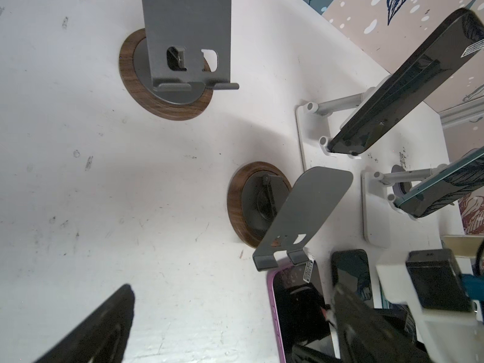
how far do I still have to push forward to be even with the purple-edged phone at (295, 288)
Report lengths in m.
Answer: About 0.087 meters.
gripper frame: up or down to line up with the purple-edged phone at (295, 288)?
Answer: Down.
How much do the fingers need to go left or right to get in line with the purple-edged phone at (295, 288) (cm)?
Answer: Right: 7.0 centimeters.
